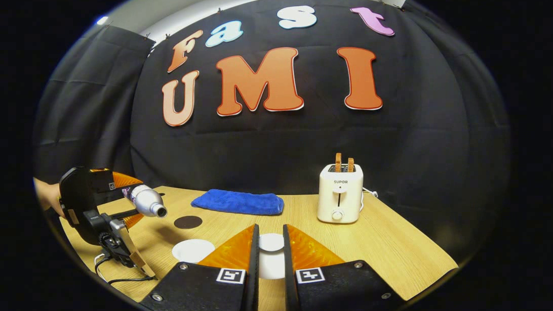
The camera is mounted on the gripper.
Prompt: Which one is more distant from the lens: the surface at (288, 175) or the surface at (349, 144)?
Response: surface at (288, 175)

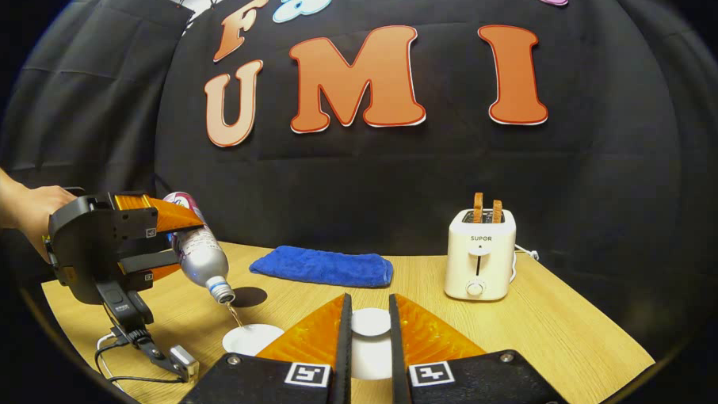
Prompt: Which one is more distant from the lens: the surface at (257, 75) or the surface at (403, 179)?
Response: surface at (257, 75)

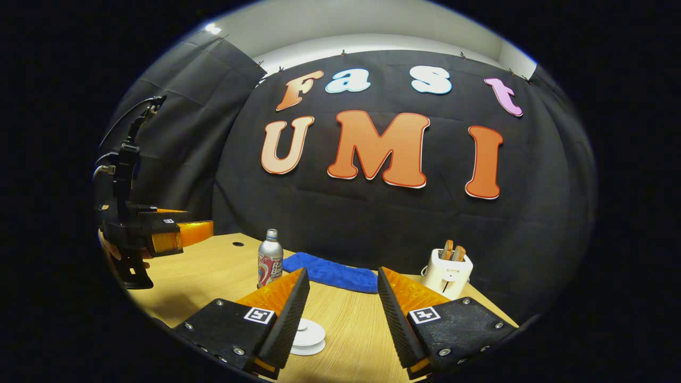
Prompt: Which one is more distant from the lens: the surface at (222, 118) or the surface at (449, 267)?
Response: surface at (222, 118)

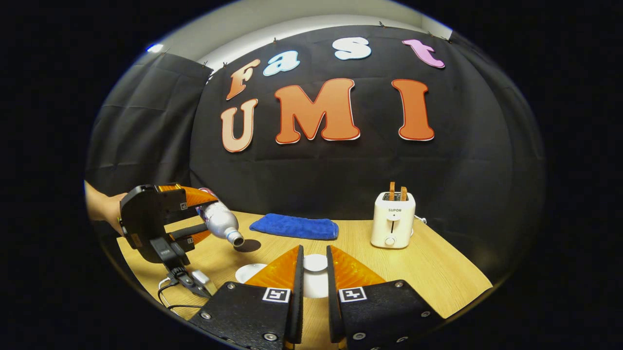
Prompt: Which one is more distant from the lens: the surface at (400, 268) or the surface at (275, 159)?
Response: surface at (275, 159)

